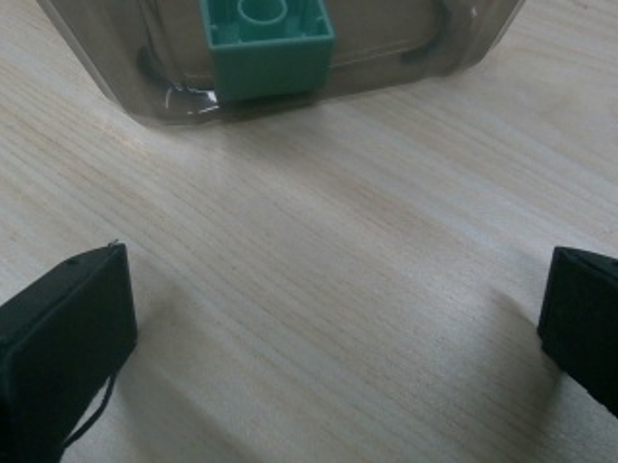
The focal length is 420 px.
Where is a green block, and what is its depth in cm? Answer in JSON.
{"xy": [269, 35], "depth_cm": 10.8}
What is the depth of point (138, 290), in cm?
10.2
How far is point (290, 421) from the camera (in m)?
0.088
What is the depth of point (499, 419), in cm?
8.8
